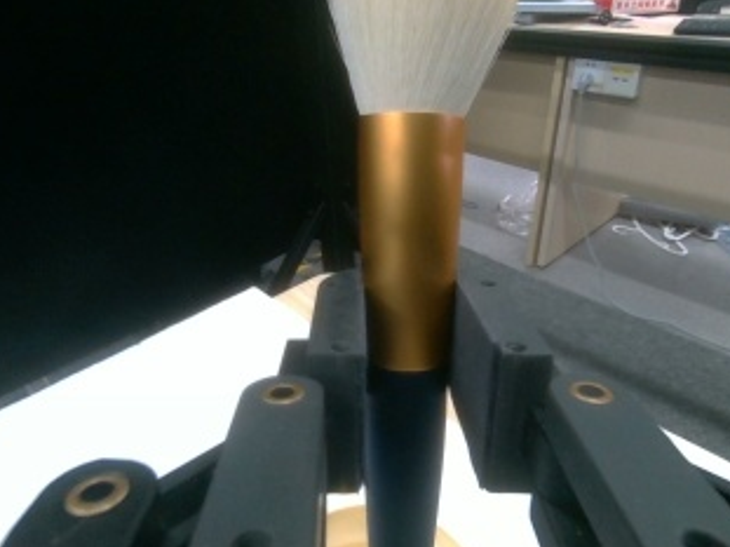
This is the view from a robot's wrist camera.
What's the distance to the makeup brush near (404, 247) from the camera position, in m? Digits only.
0.08

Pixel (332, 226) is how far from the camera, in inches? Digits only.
56

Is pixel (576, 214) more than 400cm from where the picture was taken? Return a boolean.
false

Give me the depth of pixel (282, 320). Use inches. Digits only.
18

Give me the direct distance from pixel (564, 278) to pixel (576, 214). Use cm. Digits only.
24

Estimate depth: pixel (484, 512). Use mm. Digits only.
299

